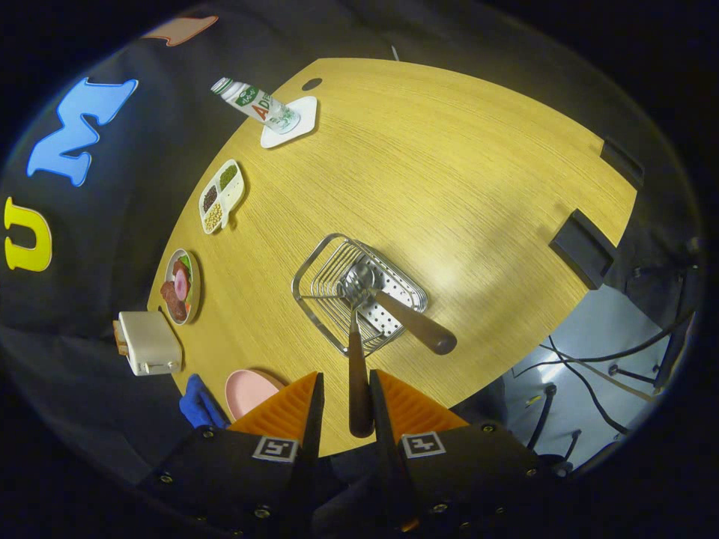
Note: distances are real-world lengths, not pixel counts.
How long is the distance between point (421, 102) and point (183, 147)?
24.17 inches

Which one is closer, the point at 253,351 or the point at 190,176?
the point at 253,351

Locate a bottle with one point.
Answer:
(252, 102)

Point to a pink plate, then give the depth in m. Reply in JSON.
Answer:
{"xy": [249, 391], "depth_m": 0.347}

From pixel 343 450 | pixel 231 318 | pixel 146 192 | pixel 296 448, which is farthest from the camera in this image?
pixel 146 192

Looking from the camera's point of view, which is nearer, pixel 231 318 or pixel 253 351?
pixel 253 351

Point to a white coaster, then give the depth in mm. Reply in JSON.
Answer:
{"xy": [303, 116], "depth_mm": 394}

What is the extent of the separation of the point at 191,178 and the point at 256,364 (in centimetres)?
63.2

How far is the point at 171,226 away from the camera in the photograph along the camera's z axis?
2.025 ft

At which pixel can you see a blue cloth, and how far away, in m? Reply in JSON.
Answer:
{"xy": [198, 402], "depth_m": 0.374}

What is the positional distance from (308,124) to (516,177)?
1.208 feet

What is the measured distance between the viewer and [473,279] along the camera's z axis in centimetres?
22.7

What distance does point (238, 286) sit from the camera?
40.2 centimetres

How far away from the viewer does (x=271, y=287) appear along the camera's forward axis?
0.357 meters

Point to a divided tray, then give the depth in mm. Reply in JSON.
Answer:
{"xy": [221, 195], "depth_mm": 462}

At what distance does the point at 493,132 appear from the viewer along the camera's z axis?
225mm

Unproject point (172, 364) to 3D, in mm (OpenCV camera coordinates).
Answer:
(-474, 273, 445)

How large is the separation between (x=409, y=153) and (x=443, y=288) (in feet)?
0.649

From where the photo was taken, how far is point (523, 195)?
0.207 meters

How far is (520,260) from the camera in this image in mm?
206

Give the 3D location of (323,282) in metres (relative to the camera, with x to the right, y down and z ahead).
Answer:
(-0.045, 0.019, 0.304)

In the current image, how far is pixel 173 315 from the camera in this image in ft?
1.597

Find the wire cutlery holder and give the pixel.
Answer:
(325,263)
